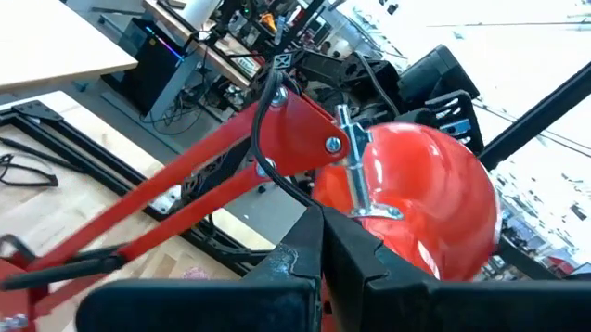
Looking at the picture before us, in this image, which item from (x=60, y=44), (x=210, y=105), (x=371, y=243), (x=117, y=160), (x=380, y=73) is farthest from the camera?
(x=210, y=105)

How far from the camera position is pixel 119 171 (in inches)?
25.93

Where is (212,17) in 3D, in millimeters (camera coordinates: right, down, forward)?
(-577, -1040, 2096)

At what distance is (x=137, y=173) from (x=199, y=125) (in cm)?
228.9

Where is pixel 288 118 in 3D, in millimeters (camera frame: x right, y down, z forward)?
(-4, -25, 161)

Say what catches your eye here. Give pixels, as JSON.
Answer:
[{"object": "metal bracket", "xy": [356, 176]}, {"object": "red shade", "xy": [424, 196]}]

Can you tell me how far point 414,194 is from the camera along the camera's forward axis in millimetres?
164

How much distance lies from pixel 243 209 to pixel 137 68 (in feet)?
4.418

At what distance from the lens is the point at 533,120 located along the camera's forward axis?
20.50 inches

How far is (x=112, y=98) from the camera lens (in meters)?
2.230

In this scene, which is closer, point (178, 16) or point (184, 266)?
point (184, 266)

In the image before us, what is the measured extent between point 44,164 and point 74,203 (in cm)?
9.6

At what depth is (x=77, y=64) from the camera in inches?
33.16

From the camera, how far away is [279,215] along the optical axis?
2759 millimetres

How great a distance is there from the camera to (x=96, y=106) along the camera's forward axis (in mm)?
2040

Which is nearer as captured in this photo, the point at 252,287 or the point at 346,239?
the point at 252,287

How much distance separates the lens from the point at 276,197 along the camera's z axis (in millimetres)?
2960

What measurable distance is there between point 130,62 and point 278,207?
1.991 meters
